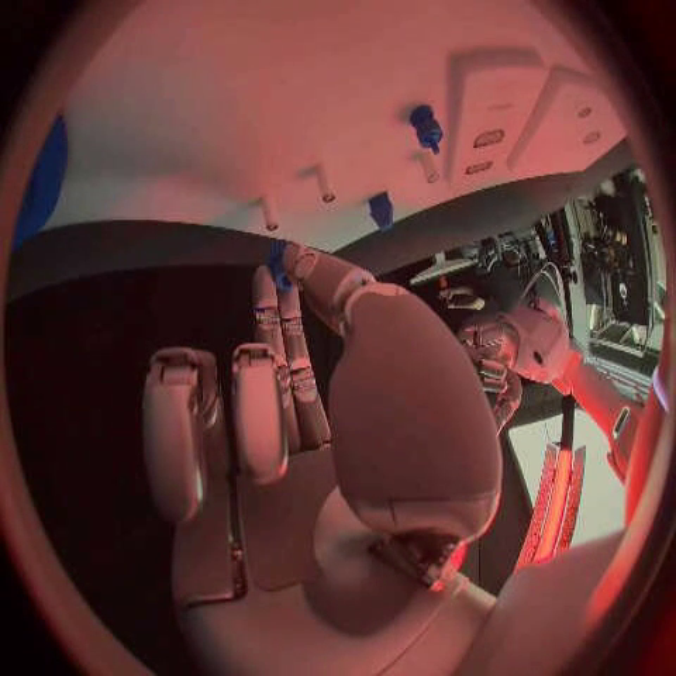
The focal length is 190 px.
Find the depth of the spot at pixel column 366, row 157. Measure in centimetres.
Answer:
10.1 centimeters
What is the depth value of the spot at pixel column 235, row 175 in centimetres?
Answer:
8.4 centimeters
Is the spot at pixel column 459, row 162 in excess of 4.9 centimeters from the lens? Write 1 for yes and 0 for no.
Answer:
1
